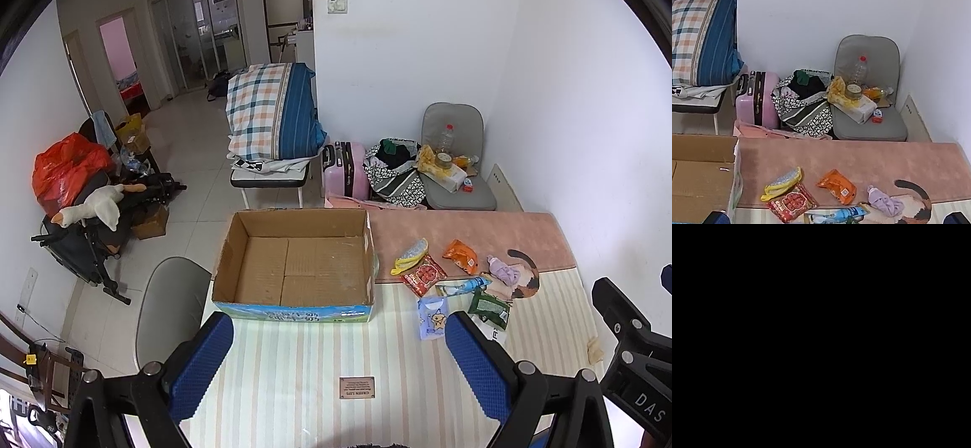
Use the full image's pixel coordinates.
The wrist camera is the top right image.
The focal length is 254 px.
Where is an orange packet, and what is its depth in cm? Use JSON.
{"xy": [837, 185], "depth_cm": 66.3}
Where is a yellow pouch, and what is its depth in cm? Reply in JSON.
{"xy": [783, 181], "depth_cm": 63.1}
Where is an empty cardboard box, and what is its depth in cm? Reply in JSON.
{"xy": [674, 178], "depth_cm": 59.5}
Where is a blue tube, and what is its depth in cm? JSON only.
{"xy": [838, 216], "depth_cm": 61.1}
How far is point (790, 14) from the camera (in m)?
1.183
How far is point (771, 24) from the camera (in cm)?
121.4
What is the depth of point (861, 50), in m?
1.323
